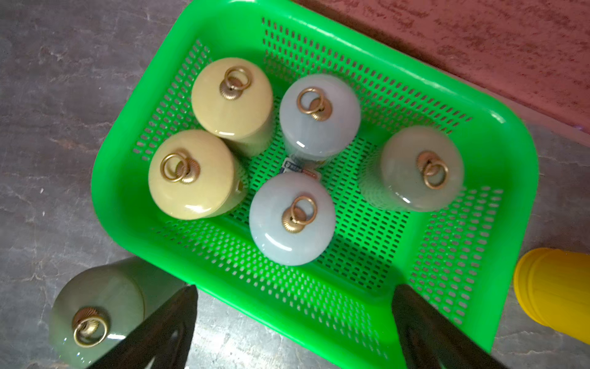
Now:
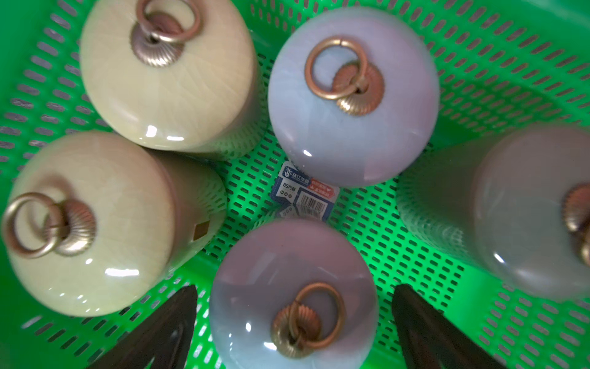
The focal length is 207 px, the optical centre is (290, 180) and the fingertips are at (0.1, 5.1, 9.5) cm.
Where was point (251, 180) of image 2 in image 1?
[264, 170]
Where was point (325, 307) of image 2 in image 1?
[307, 207]
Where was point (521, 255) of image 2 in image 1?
[404, 190]
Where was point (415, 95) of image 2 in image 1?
[347, 112]
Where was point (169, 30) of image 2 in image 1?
[236, 85]
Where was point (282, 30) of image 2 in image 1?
[288, 82]
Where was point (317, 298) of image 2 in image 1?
[303, 203]
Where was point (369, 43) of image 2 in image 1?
[324, 90]
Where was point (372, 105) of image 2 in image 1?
[327, 116]
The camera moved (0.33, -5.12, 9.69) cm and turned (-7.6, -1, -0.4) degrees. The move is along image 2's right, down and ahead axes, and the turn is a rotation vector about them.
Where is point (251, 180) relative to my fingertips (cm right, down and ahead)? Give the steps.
Match in image 1: (264, 170)
Lens distortion: small
Without the rotation = (264, 170) rotated by (7.6, 1, 0.4) degrees = (267, 142)
Disparity in y = 142 - 180 = -38 px
Pixels from centre = 142 - 180 = -38 px
Depth = (focal length · move down - pixels from centre · move ahead) / disparity = (207 · (-5.12) - (-38) · 9.69) / (-38) = (-1059.84 - (-368.22)) / (-38) = -691.62 / (-38) = 18.2 cm
Right of the camera = (x - centre x) · depth / focal length = (251 - 290) · 18.2 / 207 = -3.4 cm
Down from the camera = (y - centre y) · depth / focal length = (180 - 180) · 18.2 / 207 = 0.0 cm
From the fingertips = (right, down, depth) - fingertips = (-3.4, 0.0, 18.2) - (0.1, 5.1, 9.5) = (-3.5, -5.1, 8.7) cm
Between the fingers? no
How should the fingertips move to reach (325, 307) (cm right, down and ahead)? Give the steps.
Match in image 1: (307, 207)
Lens distortion: small
Without the rotation = (307, 207) rotated by (7.6, 1, 0.4) degrees = (310, 180)
Disparity in y = 180 - 307 = -127 px
Pixels from centre = 180 - 180 = 0 px
Depth = (focal length · move down - pixels from centre · move ahead) / disparity = (207 · (-5.12) - 0 · 9.69) / (-127) = (-1059.84 - 0) / (-127) = -1059.84 / (-127) = 8.3 cm
Right of the camera ≈ 1.4 cm
Down from the camera ≈ 4.8 cm
From the fingertips = (right, down, depth) - fingertips = (1.4, 4.8, 8.3) - (0.1, 5.1, 9.5) = (1.3, -0.3, -1.2) cm
Between the fingers? yes
